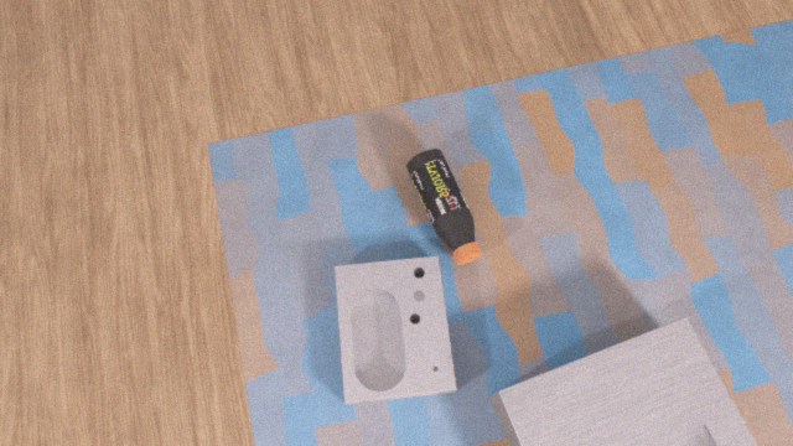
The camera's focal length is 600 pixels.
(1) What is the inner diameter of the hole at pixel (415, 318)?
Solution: approximately 0.5 inches
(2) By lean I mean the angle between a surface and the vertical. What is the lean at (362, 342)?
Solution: approximately 90 degrees
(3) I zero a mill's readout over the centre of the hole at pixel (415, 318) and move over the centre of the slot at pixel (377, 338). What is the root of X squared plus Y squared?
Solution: approximately 1.8 inches
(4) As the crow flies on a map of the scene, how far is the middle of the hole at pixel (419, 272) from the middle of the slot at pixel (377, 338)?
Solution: approximately 3.4 inches
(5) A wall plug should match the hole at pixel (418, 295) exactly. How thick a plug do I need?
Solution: approximately 0.5 inches
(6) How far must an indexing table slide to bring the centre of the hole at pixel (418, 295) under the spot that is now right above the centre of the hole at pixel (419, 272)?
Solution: approximately 1.0 inches
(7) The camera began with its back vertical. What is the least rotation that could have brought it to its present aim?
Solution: approximately 69 degrees
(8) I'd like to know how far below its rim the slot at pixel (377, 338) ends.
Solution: approximately 0.8 inches
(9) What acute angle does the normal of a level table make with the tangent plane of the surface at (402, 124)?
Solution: approximately 90 degrees
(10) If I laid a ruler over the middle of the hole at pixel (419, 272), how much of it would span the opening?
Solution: approximately 0.5 inches
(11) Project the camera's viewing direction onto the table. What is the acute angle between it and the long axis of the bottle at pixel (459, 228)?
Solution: approximately 22 degrees
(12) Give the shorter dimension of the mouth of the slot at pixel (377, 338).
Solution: approximately 2.2 inches
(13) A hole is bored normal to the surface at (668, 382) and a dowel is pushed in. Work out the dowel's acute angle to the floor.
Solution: approximately 90 degrees
